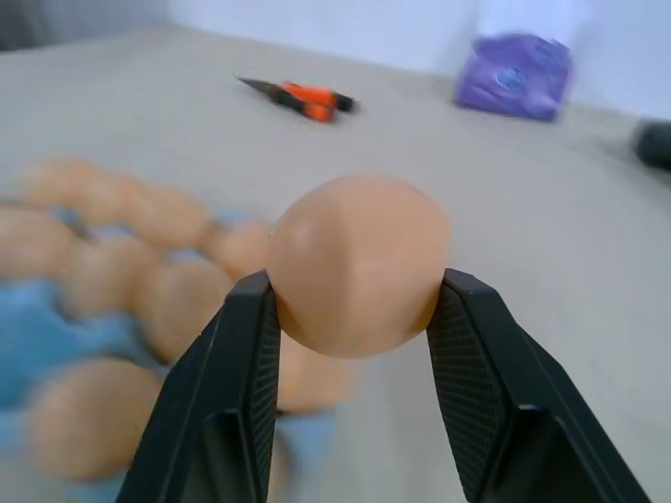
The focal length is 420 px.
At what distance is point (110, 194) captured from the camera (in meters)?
0.23

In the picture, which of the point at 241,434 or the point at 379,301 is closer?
the point at 241,434

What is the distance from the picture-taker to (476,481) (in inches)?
2.68

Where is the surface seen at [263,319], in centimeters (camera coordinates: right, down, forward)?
(-1.2, 1.2, 7.4)

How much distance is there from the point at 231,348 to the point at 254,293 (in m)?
0.01

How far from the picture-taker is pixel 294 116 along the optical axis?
1.520 ft

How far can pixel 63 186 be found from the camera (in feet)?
0.80

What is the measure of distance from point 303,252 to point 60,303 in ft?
0.48

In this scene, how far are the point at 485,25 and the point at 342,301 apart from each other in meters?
0.58

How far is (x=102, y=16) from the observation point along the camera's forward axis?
89.8 cm

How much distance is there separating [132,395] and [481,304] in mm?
119

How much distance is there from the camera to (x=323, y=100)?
0.46 meters

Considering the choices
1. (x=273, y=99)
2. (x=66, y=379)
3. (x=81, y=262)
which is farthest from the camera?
(x=273, y=99)

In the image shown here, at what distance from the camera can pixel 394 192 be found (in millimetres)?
88

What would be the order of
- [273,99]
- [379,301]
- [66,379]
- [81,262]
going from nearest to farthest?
[379,301]
[66,379]
[81,262]
[273,99]

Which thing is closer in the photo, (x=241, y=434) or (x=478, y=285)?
(x=241, y=434)

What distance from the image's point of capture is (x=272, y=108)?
0.48 metres

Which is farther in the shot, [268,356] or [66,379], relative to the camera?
[66,379]

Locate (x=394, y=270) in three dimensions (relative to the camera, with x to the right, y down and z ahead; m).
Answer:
(0.012, 0.004, 0.080)

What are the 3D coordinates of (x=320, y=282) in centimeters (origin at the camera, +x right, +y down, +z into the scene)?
(-0.2, 0.6, 8.1)

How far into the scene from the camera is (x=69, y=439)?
0.424 ft
